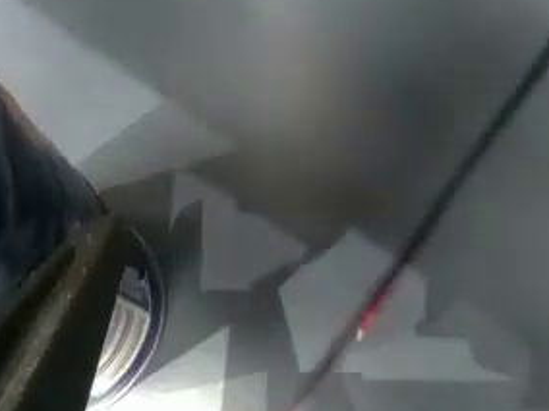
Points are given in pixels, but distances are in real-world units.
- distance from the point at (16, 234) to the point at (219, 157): 101mm.
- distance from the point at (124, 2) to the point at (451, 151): 134mm.
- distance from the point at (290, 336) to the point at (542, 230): 92mm.
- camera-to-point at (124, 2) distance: 249mm.
